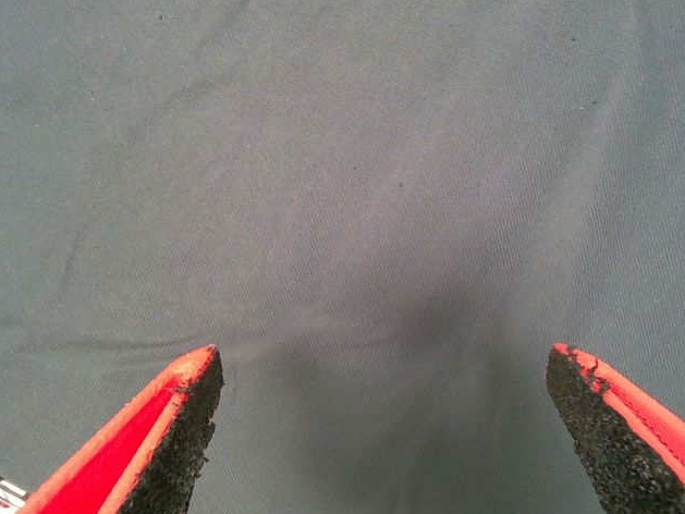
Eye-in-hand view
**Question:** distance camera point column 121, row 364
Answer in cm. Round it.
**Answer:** 16 centimeters

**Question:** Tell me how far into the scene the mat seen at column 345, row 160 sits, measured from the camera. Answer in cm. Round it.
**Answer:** 15 centimeters

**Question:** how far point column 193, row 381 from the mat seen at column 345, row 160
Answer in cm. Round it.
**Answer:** 10 centimeters

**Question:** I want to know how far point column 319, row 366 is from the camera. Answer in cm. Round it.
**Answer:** 16 centimeters

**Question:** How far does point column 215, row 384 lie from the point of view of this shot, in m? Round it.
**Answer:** 0.09 meters

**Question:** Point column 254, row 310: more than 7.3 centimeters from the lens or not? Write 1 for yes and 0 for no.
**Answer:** 1

